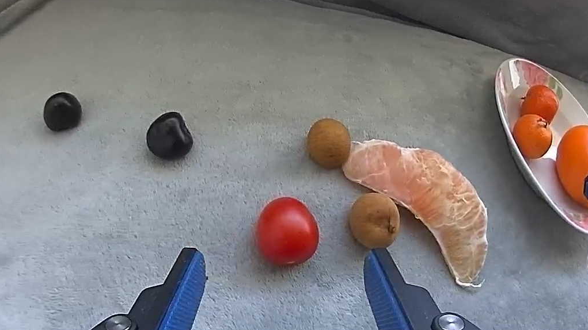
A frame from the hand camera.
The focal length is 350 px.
Q: In image pixel coordinates, with x growing rightward, does the red cherry tomato at (287, 230) have a smaller x value than the peeled citrus segment at (424, 196)?
(A) no
(B) yes
A: B
Q: After rotating the frame by 180°, which direction from the peeled citrus segment at (424, 196), right or left, would you look to find the red cherry tomato at (287, 230)?
(A) left
(B) right
A: B
